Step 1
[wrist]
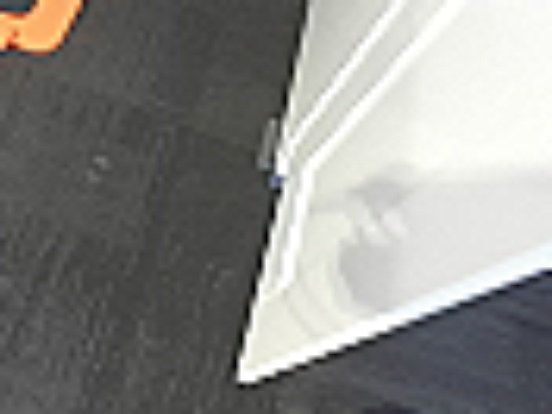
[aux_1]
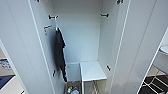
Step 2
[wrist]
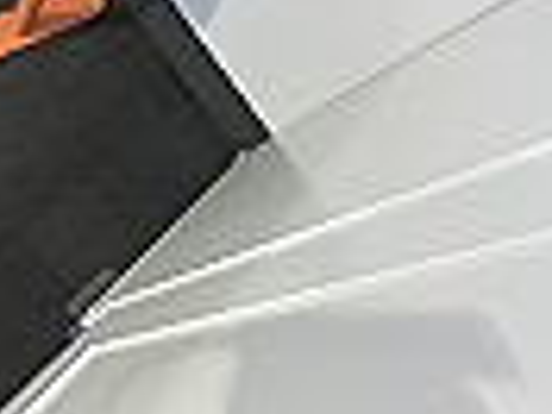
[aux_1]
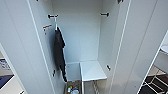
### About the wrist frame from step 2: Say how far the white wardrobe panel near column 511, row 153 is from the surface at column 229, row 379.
Around 27.3 cm.

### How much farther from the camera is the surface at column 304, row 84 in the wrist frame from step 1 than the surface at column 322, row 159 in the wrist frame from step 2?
21.1 cm.

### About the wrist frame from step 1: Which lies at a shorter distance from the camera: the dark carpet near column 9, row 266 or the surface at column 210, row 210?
The dark carpet near column 9, row 266.

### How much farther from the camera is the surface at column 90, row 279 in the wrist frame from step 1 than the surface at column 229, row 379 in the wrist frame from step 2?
36.4 cm.

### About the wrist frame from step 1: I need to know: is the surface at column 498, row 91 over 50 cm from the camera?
No.

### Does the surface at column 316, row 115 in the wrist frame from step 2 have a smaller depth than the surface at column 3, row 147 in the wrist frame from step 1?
No.

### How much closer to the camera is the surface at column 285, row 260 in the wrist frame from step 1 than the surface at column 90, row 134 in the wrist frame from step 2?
21.1 cm.

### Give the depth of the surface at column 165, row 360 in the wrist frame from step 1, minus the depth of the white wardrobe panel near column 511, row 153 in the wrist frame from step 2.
34.8 cm.

